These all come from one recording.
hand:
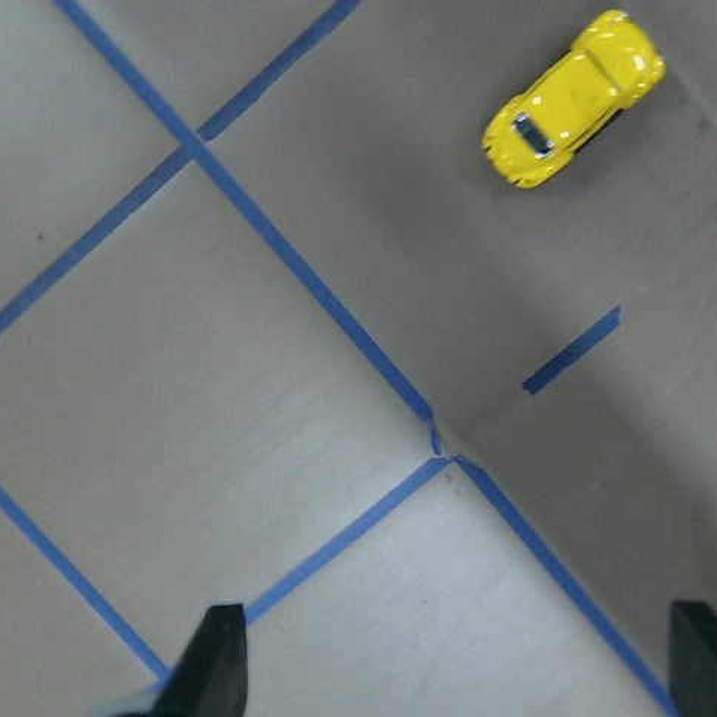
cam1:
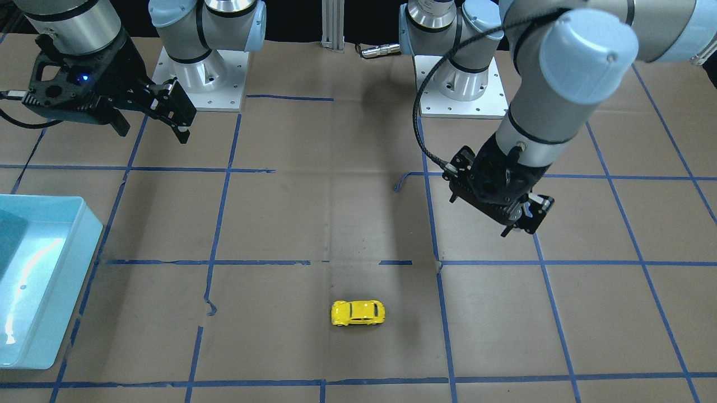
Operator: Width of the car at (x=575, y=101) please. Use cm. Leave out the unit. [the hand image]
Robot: 4.4
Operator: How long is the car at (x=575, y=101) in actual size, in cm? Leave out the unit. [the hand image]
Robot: 10.6
